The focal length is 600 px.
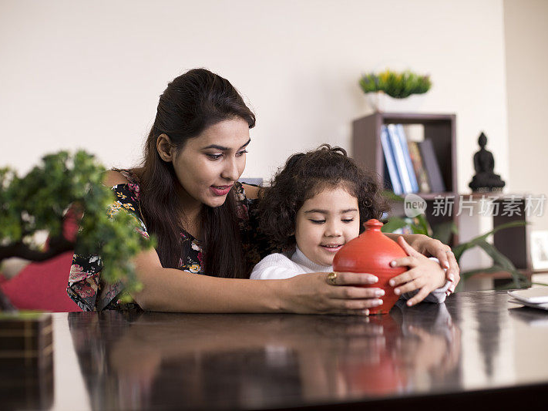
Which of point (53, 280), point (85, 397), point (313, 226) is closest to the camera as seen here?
point (85, 397)

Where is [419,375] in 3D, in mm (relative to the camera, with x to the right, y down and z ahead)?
(155, 180, 636)

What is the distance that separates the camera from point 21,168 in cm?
283

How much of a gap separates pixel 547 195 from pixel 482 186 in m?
1.02

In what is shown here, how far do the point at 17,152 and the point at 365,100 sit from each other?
1.86 meters

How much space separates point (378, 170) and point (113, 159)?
1.35m

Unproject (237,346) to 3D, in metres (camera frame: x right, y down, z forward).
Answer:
(-0.05, 0.19, 0.80)

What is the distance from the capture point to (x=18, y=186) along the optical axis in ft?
2.10

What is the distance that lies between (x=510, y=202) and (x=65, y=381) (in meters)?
3.27

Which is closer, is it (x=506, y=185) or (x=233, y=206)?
(x=233, y=206)

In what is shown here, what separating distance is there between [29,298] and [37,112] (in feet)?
3.33

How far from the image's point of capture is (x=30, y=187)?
64cm

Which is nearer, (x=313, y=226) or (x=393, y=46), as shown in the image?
(x=313, y=226)

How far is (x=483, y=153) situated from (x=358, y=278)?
2.51 metres

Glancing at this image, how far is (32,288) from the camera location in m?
2.30

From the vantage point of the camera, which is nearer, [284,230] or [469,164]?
[284,230]

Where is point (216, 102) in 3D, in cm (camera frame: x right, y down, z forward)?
(-15, -27, 156)

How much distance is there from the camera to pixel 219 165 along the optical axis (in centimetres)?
154

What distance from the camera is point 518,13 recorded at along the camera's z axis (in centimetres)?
407

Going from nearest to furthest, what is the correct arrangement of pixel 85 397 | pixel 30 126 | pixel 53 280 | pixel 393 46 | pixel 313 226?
pixel 85 397
pixel 313 226
pixel 53 280
pixel 30 126
pixel 393 46

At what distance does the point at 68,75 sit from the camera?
291cm

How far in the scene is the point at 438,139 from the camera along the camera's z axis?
335cm

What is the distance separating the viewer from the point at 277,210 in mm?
1598
